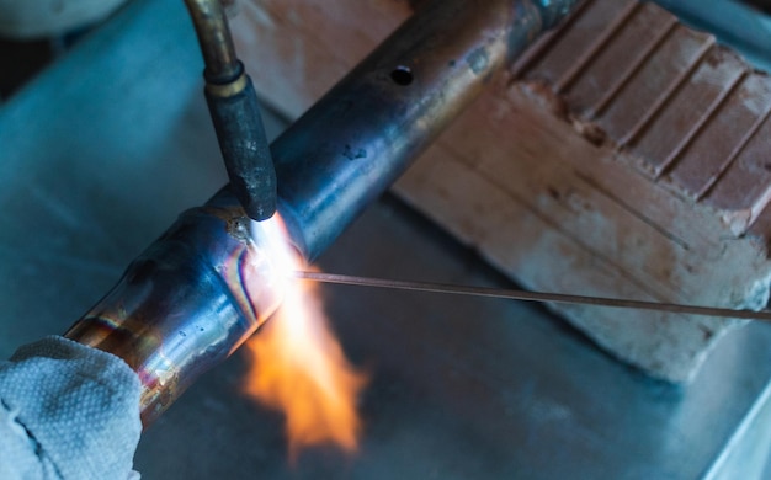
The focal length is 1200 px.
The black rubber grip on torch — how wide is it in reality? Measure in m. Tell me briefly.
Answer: Best guess: 0.017 meters.
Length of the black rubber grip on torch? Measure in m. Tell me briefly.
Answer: It measures roughly 0.052 meters.
